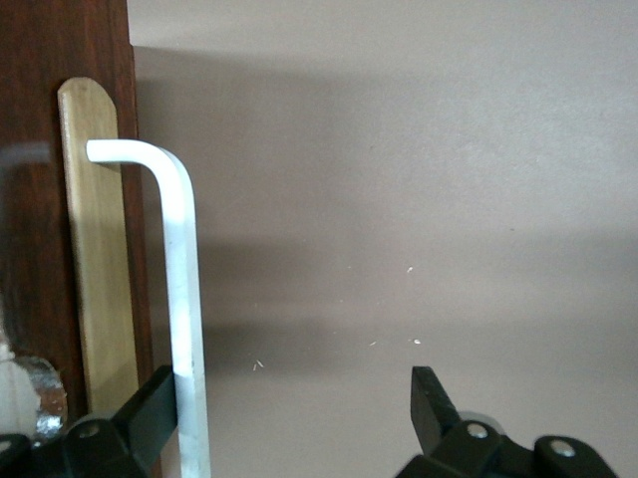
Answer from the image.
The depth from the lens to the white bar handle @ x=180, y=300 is 13.4 centimeters.
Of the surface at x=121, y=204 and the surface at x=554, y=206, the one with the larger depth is the surface at x=554, y=206.
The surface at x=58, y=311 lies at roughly 13.0 centimeters from the camera.
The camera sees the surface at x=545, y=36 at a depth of 25.9 centimeters.
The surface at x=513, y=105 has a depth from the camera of 26.5 centimeters.
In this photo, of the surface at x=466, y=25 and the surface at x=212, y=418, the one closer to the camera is the surface at x=466, y=25.
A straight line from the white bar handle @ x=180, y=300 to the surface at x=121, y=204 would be 4.9 centimeters long.
